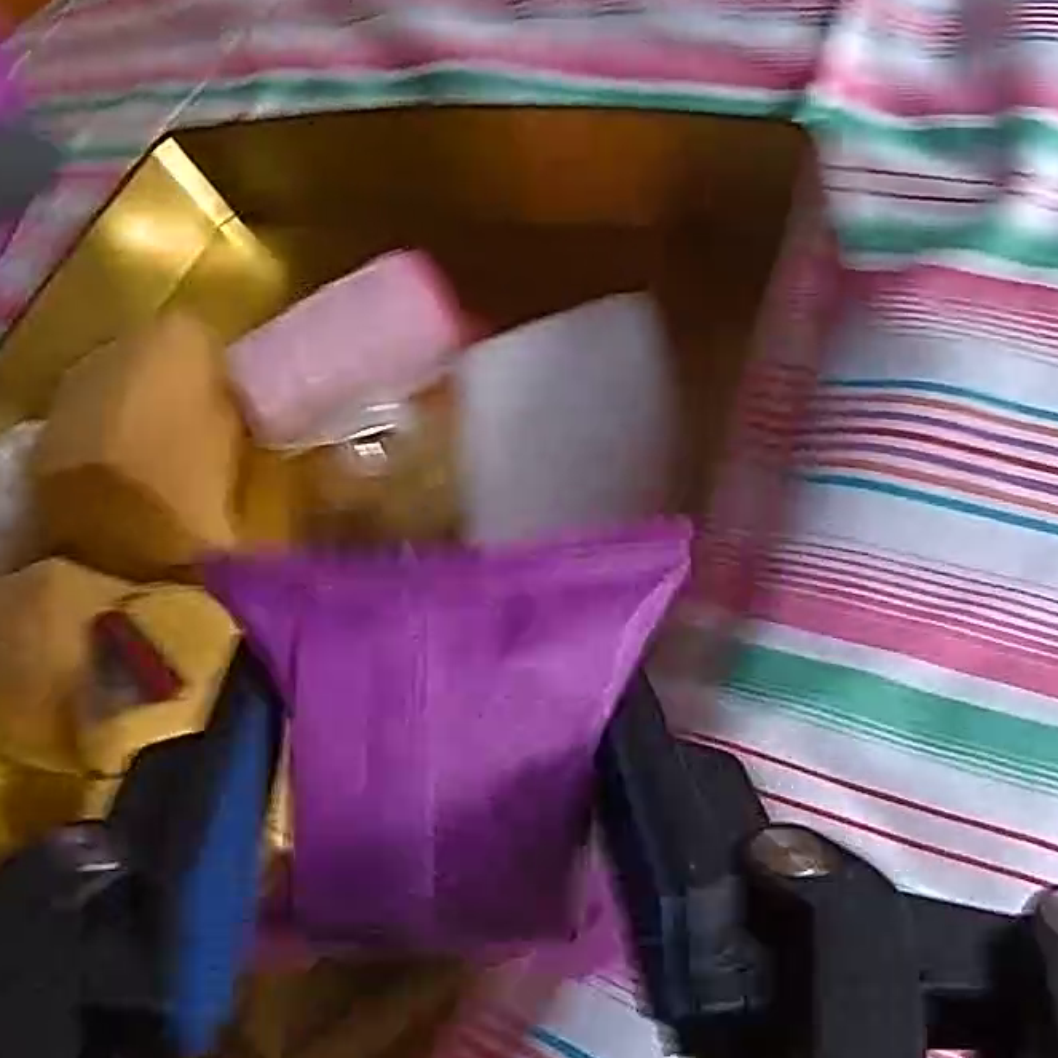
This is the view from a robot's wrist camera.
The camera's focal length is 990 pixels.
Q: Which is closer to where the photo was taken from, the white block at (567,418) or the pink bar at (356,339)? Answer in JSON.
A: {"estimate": "white block"}
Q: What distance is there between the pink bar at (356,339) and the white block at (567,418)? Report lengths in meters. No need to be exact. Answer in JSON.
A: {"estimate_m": 0.07}
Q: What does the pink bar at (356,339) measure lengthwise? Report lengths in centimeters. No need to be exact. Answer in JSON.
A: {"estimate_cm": 7}
